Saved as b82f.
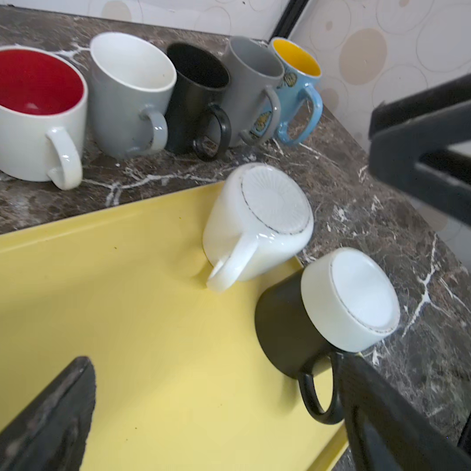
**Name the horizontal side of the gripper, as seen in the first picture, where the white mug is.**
Left

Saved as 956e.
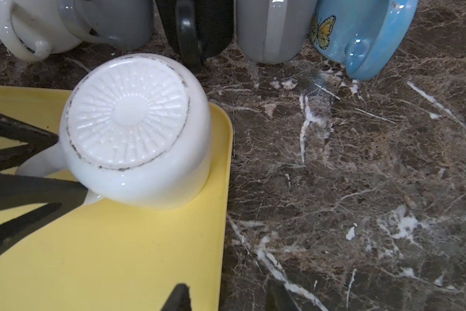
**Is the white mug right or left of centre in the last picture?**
Left

